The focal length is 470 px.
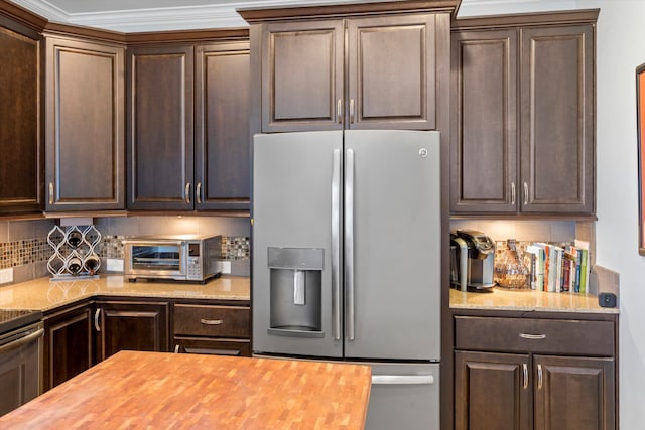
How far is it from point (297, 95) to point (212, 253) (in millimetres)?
1196

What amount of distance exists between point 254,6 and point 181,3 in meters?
0.49

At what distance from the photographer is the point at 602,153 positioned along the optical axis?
2.49 m

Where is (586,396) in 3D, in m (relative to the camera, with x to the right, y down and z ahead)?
(1.28, 0.88, 2.29)

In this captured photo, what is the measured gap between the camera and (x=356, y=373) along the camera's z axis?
1.42 m

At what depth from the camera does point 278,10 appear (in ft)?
8.03

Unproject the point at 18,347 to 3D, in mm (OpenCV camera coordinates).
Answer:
(-1365, 597, 2121)

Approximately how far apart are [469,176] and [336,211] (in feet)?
3.00

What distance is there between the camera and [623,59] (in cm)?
226

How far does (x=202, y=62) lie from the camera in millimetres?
2896

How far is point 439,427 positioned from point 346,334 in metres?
0.66

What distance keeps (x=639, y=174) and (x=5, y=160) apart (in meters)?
3.10

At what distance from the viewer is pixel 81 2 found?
125 inches

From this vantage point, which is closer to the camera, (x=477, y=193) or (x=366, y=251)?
(x=366, y=251)

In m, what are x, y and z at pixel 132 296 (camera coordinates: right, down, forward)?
(-1.07, 0.46, 2.65)

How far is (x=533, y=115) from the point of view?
2.62m

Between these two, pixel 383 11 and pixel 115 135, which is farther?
pixel 115 135

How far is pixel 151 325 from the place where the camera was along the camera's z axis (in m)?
2.65

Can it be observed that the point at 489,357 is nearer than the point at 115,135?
Yes

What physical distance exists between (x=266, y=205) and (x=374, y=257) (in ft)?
1.94

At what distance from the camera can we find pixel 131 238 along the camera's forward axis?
9.98 ft
